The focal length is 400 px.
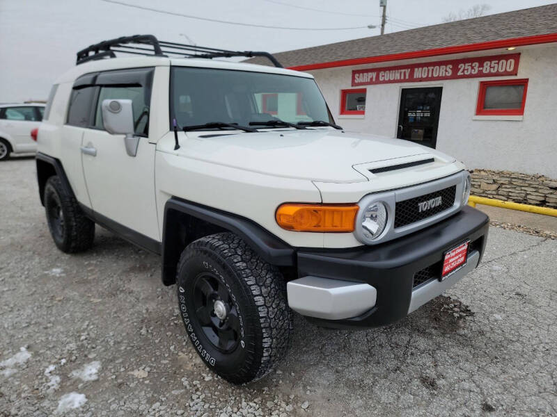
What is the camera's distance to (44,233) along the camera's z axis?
17.1ft

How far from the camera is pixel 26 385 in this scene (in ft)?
7.76

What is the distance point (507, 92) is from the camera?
870 cm

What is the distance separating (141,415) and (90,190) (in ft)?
7.17

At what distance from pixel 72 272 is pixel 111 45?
2.27m

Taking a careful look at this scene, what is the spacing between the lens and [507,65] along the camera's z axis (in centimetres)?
843

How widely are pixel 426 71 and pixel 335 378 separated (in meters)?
9.09

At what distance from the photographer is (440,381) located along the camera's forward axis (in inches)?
95.3

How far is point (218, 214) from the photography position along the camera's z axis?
2219 mm

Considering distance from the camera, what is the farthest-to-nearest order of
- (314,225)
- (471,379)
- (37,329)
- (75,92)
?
1. (75,92)
2. (37,329)
3. (471,379)
4. (314,225)

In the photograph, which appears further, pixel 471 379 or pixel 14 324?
pixel 14 324

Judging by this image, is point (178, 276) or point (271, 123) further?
point (271, 123)

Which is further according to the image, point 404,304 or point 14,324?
point 14,324

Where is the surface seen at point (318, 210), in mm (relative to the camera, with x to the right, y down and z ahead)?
(195, 12, 1925)

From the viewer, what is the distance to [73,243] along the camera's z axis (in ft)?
13.9

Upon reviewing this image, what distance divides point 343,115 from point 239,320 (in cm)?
1065

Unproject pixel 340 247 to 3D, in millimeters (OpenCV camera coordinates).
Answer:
(304, 191, 1951)

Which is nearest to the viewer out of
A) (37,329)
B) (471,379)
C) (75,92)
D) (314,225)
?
(314,225)

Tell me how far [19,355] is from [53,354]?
0.22 meters

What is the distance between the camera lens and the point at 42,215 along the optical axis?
20.3 ft

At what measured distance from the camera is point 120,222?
10.7 feet

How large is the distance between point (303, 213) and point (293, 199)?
85mm

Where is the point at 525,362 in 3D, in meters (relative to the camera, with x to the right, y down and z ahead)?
(1.63, 1.02, 2.61)
